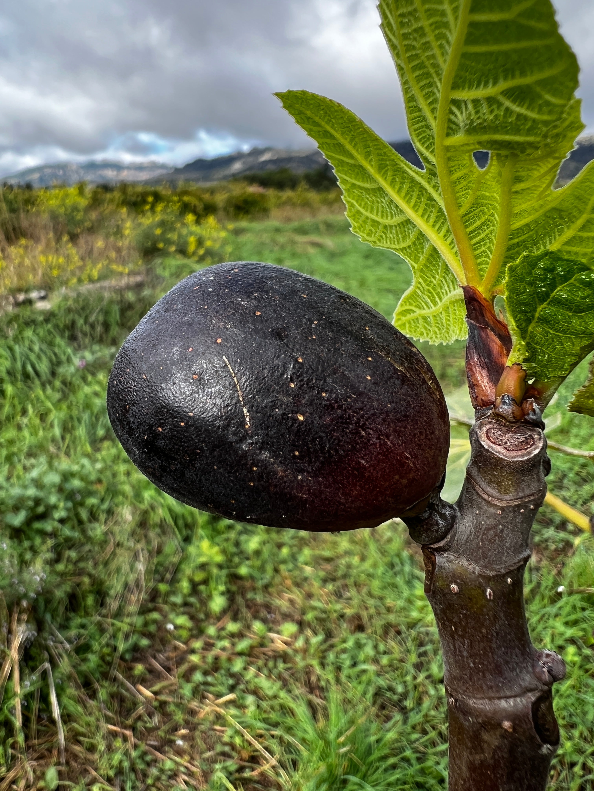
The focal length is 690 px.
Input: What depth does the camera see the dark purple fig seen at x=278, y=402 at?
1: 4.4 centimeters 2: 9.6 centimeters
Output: 2
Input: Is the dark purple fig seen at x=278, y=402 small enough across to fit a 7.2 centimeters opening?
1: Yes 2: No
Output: 1
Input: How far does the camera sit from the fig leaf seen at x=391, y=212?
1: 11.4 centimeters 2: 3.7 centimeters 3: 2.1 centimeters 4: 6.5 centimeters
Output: 1
